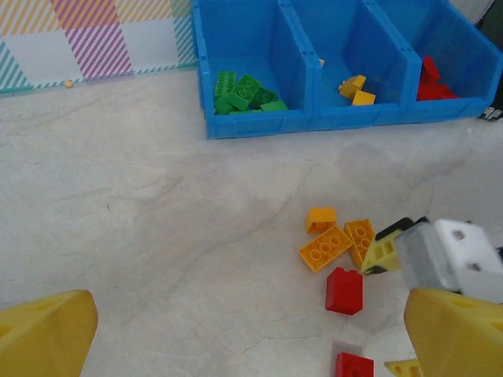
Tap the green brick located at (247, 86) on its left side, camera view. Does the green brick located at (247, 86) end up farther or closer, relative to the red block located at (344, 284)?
closer
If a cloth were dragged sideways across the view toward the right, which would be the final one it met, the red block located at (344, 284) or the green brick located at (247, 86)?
the red block
